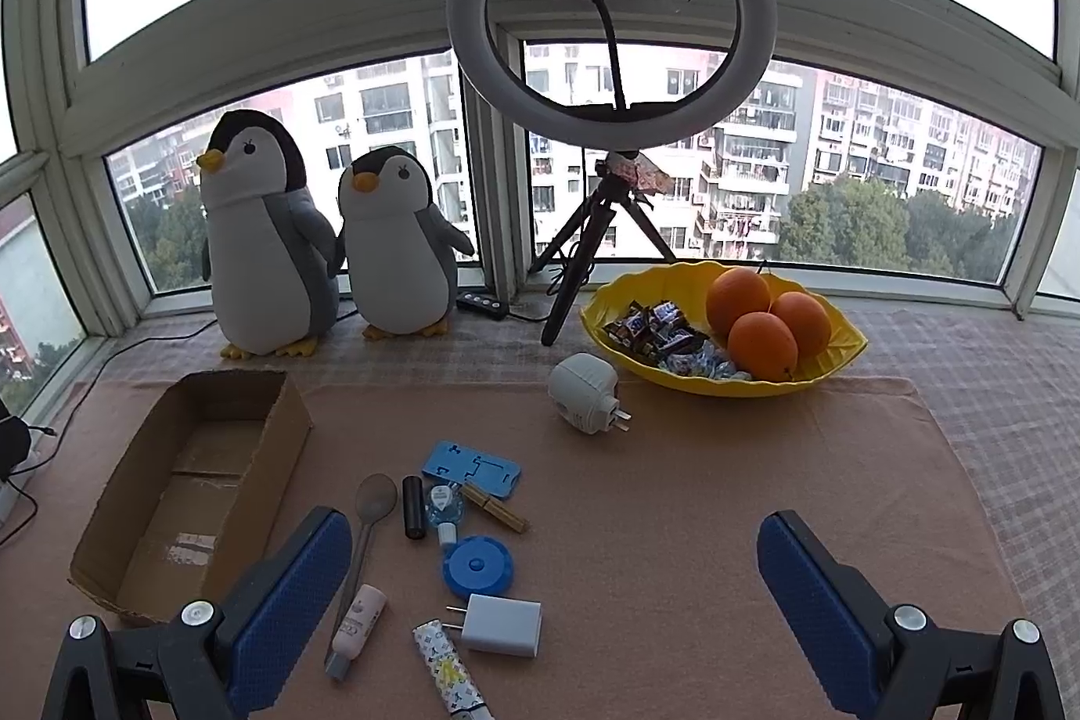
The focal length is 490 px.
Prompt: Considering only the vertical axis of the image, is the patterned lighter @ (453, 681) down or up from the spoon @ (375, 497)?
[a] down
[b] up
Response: [a]

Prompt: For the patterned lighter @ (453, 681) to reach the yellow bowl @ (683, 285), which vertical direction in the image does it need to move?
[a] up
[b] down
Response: [a]

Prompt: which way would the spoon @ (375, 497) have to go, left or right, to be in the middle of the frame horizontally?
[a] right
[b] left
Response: [a]

